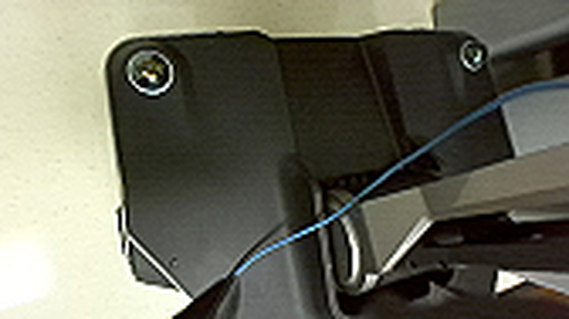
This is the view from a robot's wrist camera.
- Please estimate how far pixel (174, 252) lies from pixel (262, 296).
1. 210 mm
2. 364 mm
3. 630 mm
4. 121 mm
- 4
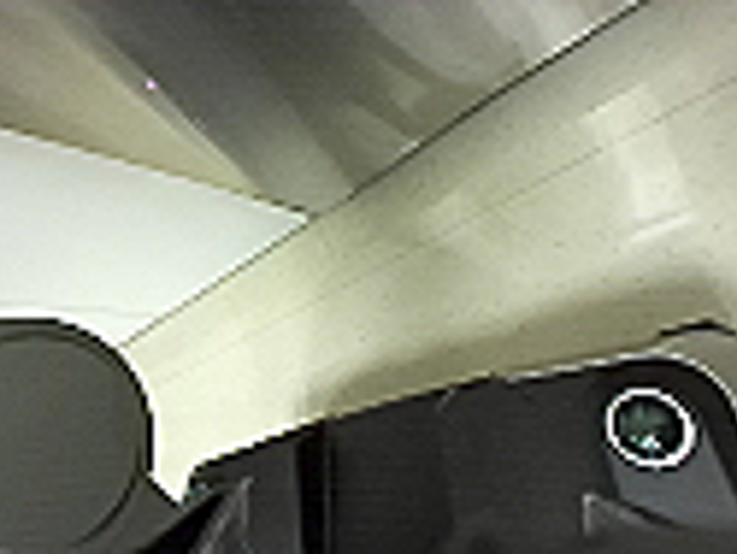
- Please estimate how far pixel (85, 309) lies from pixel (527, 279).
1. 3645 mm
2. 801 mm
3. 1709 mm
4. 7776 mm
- 2
